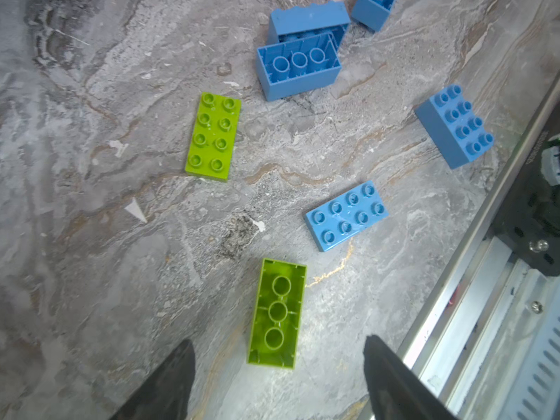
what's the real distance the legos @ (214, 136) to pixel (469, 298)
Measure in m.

0.250

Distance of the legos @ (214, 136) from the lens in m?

0.185

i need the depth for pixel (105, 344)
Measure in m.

0.159

